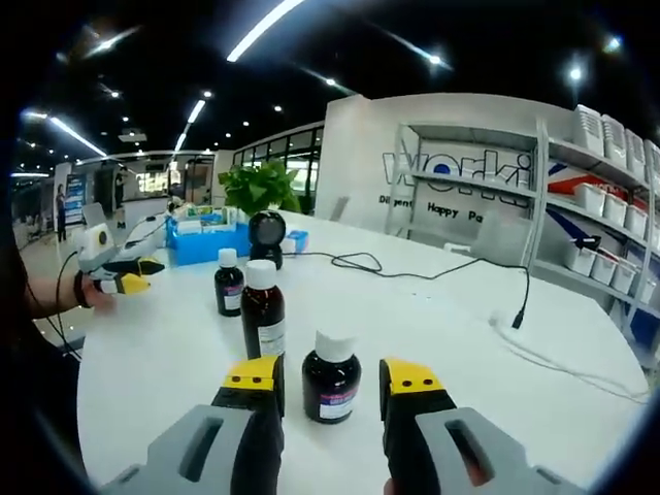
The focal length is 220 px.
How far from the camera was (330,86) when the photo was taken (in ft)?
8.981

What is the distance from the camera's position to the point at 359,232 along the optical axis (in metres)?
1.083

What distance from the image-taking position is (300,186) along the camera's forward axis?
4.525 metres

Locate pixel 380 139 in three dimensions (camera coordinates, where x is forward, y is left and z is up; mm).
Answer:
(2828, -593, 1671)

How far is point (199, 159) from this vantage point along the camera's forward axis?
208.64 inches

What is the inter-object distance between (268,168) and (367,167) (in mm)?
2537

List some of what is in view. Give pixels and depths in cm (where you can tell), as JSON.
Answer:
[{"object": "stand", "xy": [267, 238], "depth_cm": 46.9}, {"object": "cable", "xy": [434, 276]}]

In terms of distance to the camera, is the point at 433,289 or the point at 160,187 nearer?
the point at 433,289

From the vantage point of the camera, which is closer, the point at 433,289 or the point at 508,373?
the point at 508,373

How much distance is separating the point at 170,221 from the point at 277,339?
0.689 m

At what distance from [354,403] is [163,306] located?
12.87 inches

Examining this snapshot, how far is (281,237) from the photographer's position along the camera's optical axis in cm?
48.8

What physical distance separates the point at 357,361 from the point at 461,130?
94.70 inches

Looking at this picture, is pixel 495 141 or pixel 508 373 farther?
pixel 495 141

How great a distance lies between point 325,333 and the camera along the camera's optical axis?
140 millimetres

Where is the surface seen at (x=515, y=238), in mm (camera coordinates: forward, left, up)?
(1234, -1306, 118)

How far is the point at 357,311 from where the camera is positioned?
35.5cm

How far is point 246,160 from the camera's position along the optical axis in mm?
6001
